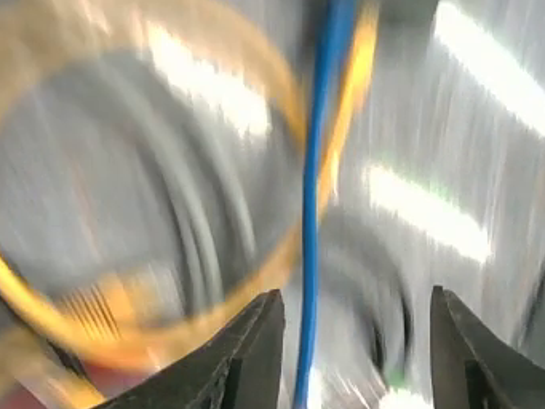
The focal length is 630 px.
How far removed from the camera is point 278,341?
0.135 metres

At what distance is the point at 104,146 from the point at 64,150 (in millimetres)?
15

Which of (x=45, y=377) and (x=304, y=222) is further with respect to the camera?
(x=304, y=222)

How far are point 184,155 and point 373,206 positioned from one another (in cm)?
10.8

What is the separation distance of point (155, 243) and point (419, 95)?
0.529 feet

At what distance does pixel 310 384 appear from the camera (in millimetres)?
321

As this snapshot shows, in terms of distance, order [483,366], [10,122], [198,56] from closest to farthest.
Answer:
1. [483,366]
2. [10,122]
3. [198,56]

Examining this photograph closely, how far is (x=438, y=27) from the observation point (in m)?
0.333

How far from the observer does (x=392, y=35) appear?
12.47 inches

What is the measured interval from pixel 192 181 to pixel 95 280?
5.6 centimetres

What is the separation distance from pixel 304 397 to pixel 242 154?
0.409ft

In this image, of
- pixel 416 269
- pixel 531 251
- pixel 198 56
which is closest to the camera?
pixel 198 56

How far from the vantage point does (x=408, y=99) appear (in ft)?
1.082

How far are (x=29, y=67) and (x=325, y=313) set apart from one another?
0.571 ft

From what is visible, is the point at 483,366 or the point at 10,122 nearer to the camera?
the point at 483,366

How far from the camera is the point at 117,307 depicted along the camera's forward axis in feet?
0.853

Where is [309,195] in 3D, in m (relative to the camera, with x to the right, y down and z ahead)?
(0.017, -0.004, 0.285)

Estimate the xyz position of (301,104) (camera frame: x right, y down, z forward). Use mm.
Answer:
(14, -46, 295)

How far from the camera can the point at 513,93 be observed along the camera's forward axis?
37.5cm

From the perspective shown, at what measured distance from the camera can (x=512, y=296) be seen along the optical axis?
15.86 inches

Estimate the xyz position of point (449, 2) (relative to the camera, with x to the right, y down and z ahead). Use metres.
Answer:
(0.097, -0.110, 0.335)

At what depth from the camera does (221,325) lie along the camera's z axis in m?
0.286

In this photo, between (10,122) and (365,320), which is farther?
(365,320)
